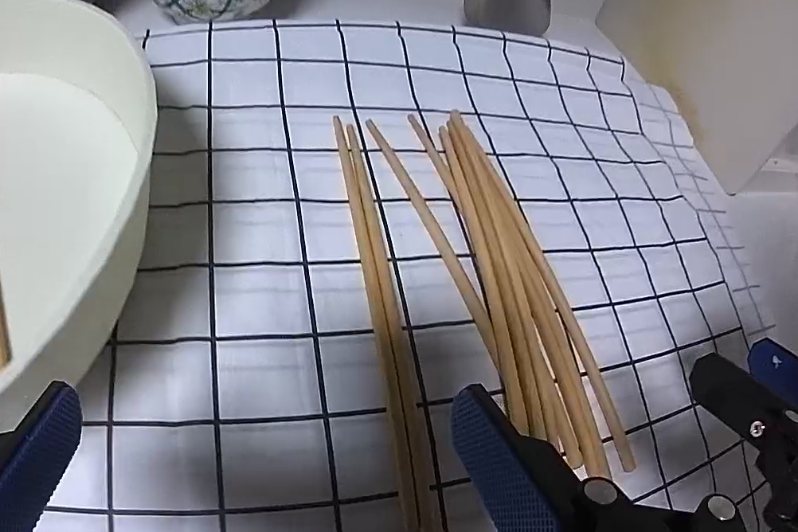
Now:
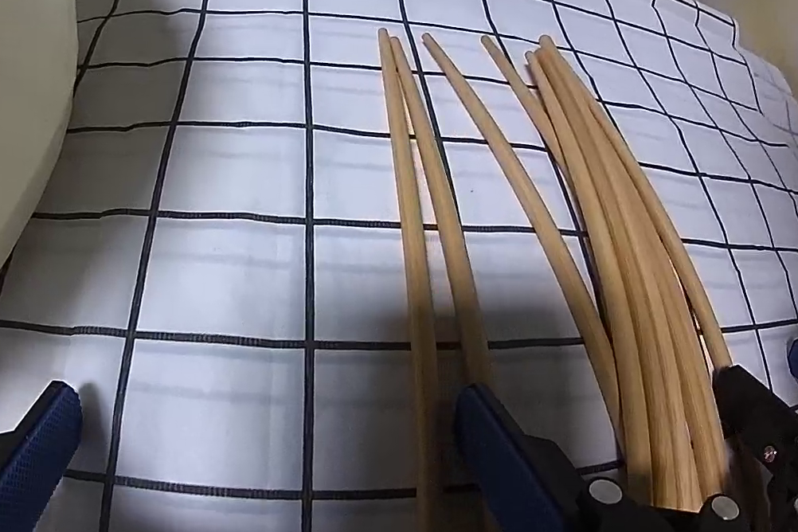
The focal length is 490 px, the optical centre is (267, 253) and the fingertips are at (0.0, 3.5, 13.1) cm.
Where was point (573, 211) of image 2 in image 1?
[468, 243]
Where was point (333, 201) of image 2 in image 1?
[316, 250]
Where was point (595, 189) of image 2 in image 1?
[481, 229]
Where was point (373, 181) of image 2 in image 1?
[340, 234]
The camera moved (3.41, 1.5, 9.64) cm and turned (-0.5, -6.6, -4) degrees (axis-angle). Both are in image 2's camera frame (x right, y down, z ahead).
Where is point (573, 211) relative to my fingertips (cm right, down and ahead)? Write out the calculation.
Same point in image 1: (468, 243)
Lens distortion: too large to triangulate
Depth ≈ 14.9 cm
Right of the camera ≈ 10.9 cm
Down from the camera ≈ -1.5 cm
From the fingertips = (right, down, depth) - fingertips = (10.9, -1.5, 14.9) - (0.0, 3.5, 13.1) = (10.9, -5.0, 1.8) cm
Would the fingertips close on that exact spot? no
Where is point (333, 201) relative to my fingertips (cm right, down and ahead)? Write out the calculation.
Same point in image 1: (316, 250)
Lens distortion: small
Without the rotation = (316, 250) rotated by (0.5, 6.6, 4) degrees = (374, 251)
Disparity in y = 251 - 201 = 50 px
Pixels from centre = 251 - 253 = -2 px
Depth = (focal length × move down - pixels from centre × move ahead) / disparity = (490 × 1.5 - (-2) × 9.64) / 50 = (735 - (-19.28)) / 50 = 754.28 / 50 = 15.1 cm
Right of the camera = (x - centre x) × depth / focal length = (333 - 267) × 15.1 / 490 = 2.0 cm
Down from the camera = (y - centre y) × depth / focal length = (201 - 253) × 15.1 / 490 = -1.6 cm
From the fingertips = (right, down, depth) - fingertips = (2.0, -1.6, 15.1) - (0.0, 3.5, 13.1) = (2.0, -5.1, 2.0) cm
Would the fingertips close on that exact spot? no
